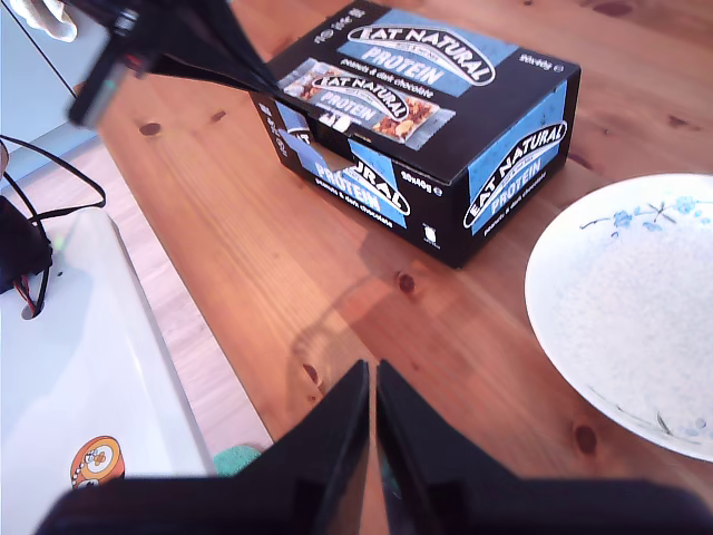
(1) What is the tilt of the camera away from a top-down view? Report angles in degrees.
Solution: 40°
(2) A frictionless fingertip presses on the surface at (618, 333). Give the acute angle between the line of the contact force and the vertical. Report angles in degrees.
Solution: 2°
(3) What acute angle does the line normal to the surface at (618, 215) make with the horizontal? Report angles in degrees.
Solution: 40°
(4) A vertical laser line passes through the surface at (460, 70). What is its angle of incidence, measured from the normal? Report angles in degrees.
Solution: 1°
